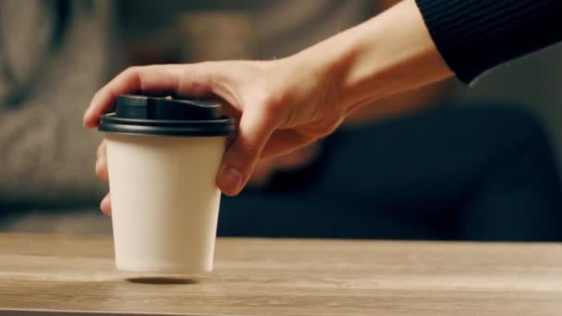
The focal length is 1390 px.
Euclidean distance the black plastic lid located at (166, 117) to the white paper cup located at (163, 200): 56 mm
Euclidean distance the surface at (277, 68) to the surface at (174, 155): 128 mm
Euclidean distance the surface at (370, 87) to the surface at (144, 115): 218 mm
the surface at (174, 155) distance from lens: 887 mm
